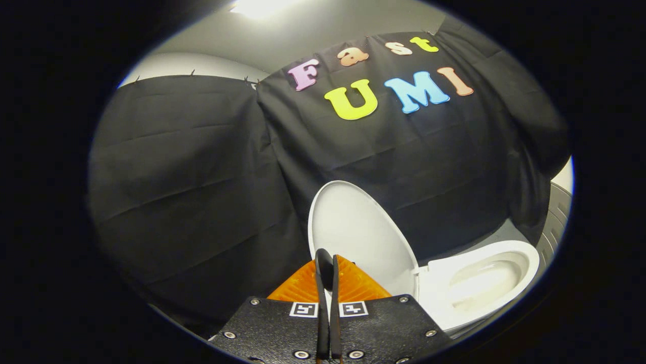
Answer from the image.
Pixel x=203, y=152 appears at a camera distance of 708 millimeters.
Relative to the camera, pixel x=203, y=275 sits at a depth of 498 millimeters.
As the crow flies, pixel x=292, y=172 to pixel x=203, y=275 is 884 millimeters.
The vector from pixel x=294, y=77 to pixel x=278, y=239 has a length of 1292 millimeters.
Pixel x=228, y=154 and pixel x=203, y=152 sit about 158 millimeters from each other.
Seen from the camera, pixel x=292, y=172 lies at a depth of 1079 millimeters.
From the camera's viewpoint, the closer of pixel x=294, y=77 and pixel x=228, y=154 is pixel x=228, y=154.
Along the camera's viewing axis, pixel x=278, y=239 is 920 millimeters out.
